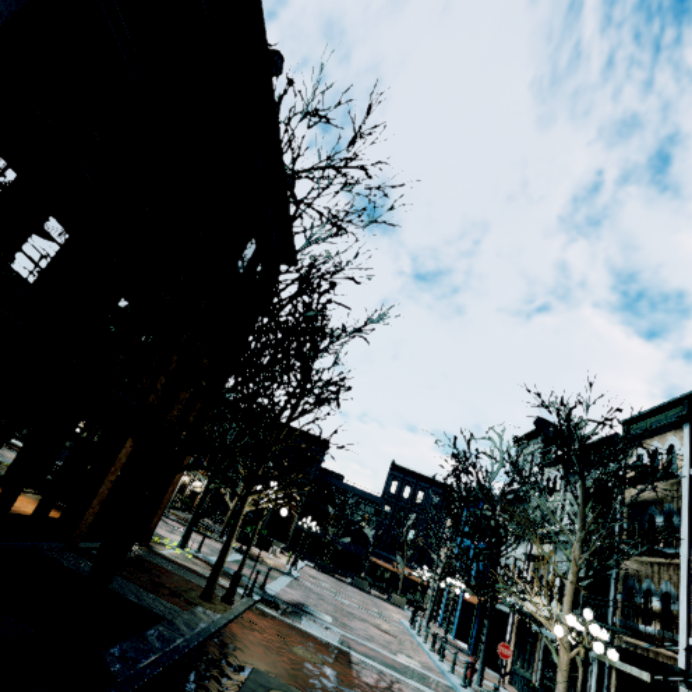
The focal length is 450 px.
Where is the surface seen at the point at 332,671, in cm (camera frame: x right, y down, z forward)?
(-47, 860, 1278)

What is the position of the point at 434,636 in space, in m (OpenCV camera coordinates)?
(4.23, 14.45, 24.37)

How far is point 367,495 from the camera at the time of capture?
2145 inches

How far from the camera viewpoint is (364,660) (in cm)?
1583

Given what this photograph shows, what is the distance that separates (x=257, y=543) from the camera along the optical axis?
16.2 m

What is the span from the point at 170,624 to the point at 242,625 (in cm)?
376

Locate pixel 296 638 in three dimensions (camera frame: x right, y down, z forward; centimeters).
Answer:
(-165, 889, 1455)

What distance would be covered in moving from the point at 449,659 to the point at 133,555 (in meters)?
17.9

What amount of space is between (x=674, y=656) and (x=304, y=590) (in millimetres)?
16999

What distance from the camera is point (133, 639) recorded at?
321 inches

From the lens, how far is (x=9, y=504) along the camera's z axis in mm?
9352

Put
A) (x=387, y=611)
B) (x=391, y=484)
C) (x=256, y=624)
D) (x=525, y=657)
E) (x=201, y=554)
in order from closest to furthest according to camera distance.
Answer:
(x=256, y=624), (x=201, y=554), (x=525, y=657), (x=387, y=611), (x=391, y=484)

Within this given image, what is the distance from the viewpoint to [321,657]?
13.7 meters

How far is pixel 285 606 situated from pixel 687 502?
14.9m

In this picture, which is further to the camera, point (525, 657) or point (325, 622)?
point (525, 657)

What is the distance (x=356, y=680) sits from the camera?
514 inches

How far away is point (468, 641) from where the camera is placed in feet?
116

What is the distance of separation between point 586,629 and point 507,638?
16.6 m

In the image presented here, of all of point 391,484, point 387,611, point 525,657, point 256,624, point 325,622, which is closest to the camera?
point 256,624

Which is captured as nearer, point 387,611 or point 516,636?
point 516,636

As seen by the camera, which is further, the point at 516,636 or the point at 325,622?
the point at 516,636

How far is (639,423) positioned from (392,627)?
17939 mm

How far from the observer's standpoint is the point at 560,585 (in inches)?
909
